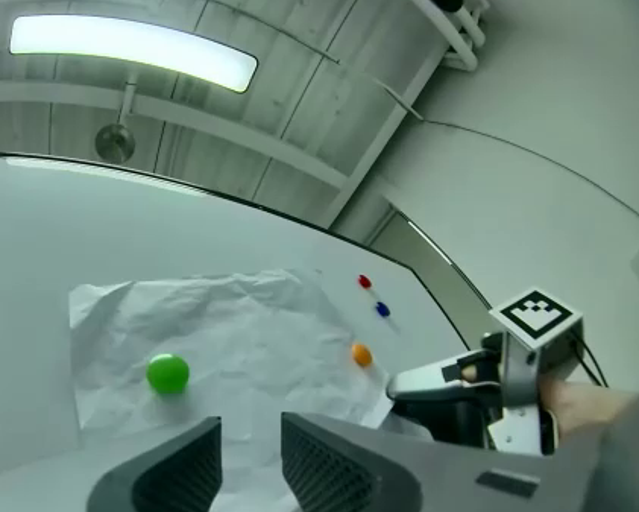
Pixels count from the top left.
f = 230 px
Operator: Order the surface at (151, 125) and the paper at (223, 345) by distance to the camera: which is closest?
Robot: The paper at (223, 345)
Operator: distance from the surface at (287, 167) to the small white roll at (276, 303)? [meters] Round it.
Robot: I can't tell, because I don't see any small white roll.
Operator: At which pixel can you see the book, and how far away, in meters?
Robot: I can't answer that: there isn't a book in the photo.
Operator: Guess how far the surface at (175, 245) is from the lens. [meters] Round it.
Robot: 0.23 m
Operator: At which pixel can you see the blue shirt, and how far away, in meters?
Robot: This image doesn't seem to have a blue shirt in it.
